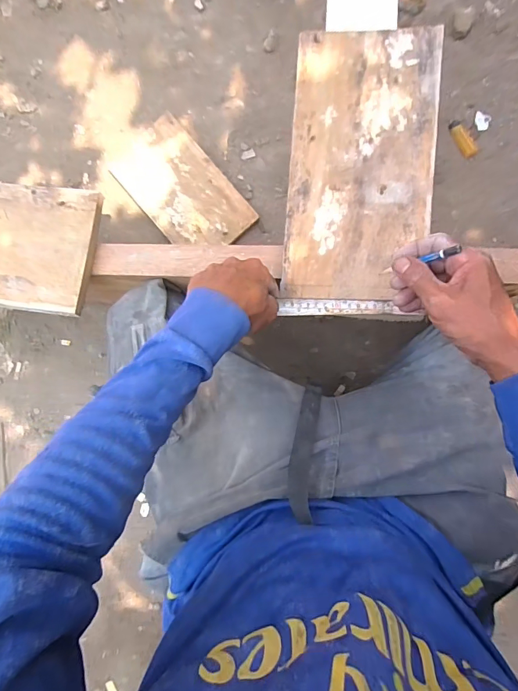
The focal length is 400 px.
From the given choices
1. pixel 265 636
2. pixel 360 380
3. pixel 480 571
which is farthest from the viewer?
pixel 360 380

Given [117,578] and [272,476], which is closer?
[272,476]

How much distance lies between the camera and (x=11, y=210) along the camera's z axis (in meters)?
0.549

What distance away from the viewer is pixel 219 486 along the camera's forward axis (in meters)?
0.494

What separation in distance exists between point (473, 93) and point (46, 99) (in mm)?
874

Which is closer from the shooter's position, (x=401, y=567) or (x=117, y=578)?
(x=401, y=567)

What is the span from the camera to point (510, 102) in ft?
2.454

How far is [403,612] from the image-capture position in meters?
0.298

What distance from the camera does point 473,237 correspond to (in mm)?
756

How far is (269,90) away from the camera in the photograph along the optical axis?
0.802 meters

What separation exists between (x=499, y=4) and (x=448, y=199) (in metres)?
0.371

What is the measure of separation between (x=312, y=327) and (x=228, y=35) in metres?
0.623

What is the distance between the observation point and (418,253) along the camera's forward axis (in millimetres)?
396

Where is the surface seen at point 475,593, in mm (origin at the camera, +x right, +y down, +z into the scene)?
(239, 274, 438)

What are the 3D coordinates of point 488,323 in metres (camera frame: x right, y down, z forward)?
(0.199, -0.019, 0.344)

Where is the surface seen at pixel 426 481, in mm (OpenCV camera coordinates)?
(201, 163, 476)

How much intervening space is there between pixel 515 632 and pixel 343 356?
0.587 meters

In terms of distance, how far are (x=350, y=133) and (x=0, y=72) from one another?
83.6 centimetres

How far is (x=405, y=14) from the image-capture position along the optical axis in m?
0.781

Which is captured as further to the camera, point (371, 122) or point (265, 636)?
point (371, 122)

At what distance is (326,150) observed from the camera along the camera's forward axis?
1.613 feet

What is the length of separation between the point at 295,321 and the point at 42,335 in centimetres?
53.9

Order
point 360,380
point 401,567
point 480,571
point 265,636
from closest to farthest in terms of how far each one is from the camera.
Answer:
point 265,636, point 401,567, point 480,571, point 360,380
